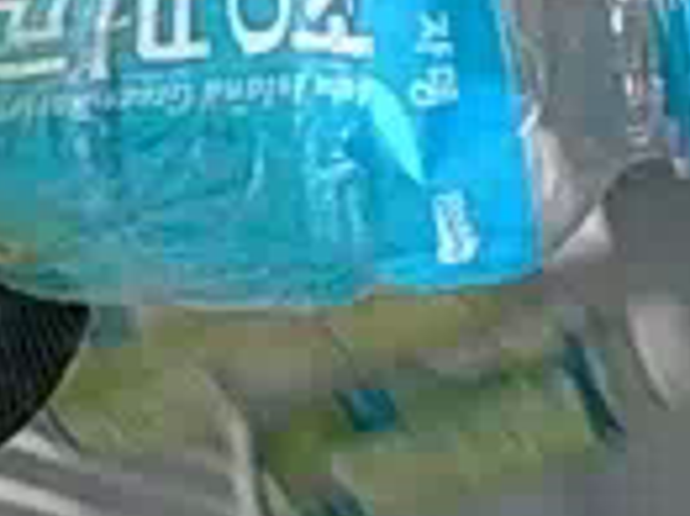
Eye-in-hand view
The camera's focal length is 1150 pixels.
The point at (402, 92) lies at roughly five inches from the camera.
The depth of the point at (608, 323) is seventeen inches.
From where the picture was taken, the blue bottle @ (239, 113) is about five inches away.
Between the blue bottle @ (239, 113) and the point at (86, 371), the distance is ten inches.
The range from the camera to the point at (539, 423) is seventeen inches.
Relative to the camera, the point at (13, 465) sits at a depth of fourteen inches.
distance from the point at (539, 423) to the point at (608, 323) is roughly two inches
